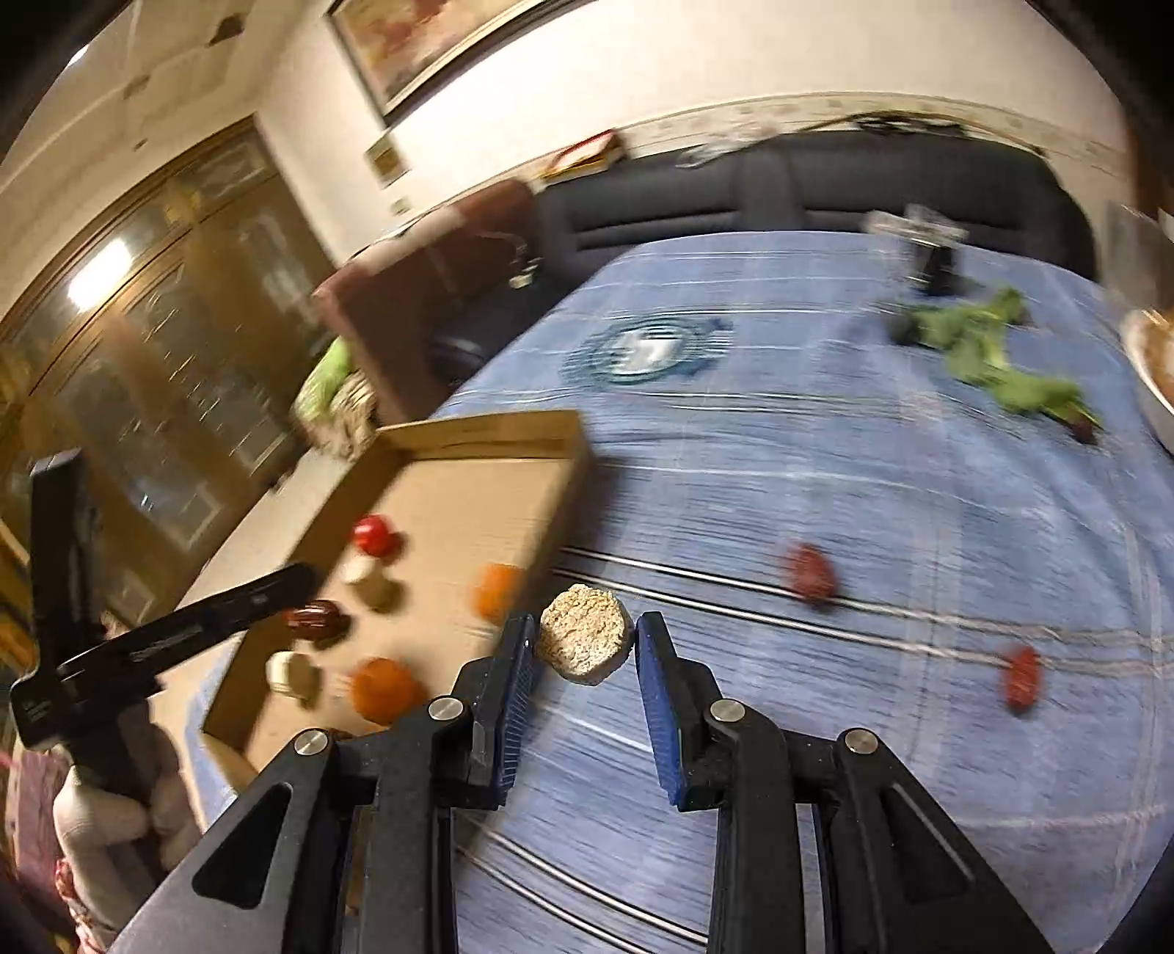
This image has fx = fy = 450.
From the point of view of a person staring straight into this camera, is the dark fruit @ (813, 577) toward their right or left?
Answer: left
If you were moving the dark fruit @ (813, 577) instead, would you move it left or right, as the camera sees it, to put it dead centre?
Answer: left
